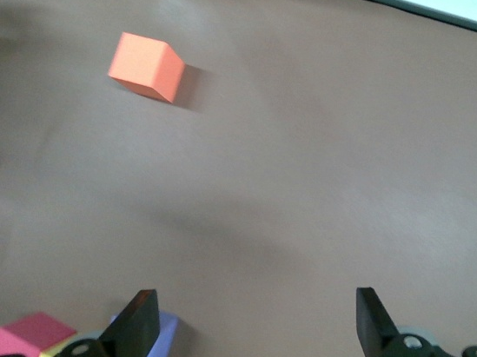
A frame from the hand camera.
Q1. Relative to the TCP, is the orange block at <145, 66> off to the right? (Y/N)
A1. N

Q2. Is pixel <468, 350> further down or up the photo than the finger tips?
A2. down

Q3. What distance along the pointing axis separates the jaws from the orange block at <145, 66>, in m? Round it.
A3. 0.27

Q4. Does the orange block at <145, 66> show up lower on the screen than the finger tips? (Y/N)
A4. N

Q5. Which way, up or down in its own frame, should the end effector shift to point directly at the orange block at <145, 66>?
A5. up

